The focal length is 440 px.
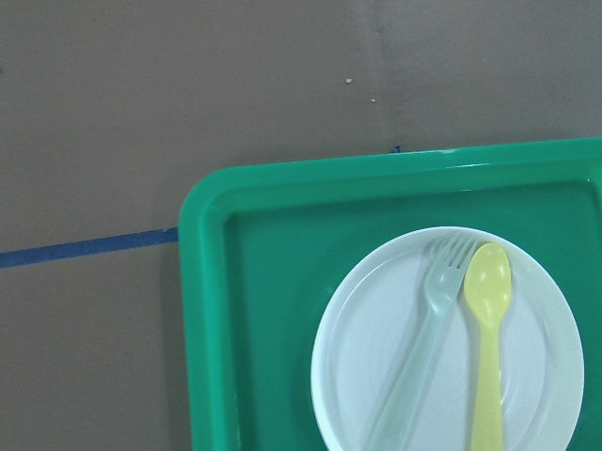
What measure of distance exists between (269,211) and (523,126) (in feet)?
0.684

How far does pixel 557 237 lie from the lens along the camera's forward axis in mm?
330

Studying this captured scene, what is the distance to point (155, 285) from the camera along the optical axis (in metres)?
0.291

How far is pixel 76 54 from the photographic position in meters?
0.300

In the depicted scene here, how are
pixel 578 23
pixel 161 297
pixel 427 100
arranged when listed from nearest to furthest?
pixel 161 297, pixel 427 100, pixel 578 23

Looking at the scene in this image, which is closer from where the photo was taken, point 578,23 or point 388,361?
point 388,361

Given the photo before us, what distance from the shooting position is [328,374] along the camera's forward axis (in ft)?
0.951

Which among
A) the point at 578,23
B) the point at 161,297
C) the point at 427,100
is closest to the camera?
the point at 161,297

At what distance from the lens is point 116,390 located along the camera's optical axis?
0.282 meters

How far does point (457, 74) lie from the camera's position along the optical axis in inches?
13.16

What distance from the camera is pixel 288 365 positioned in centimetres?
29.4

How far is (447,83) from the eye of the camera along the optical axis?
0.333m

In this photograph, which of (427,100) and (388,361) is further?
(427,100)

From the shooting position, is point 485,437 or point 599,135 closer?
point 485,437

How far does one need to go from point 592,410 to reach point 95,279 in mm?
362

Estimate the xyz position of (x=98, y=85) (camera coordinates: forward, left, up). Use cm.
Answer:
(29.9, 13.9, 9.8)

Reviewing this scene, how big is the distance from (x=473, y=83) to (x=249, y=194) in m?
0.196

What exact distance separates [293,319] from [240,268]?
51 mm

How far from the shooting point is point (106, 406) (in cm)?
28.0

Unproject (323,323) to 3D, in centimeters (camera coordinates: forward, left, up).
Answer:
(28.1, -1.4, -6.2)

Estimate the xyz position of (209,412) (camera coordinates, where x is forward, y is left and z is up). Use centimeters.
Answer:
(25.2, 5.3, -10.7)

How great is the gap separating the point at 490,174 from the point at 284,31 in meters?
0.181

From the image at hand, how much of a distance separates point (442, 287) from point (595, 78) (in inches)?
8.59
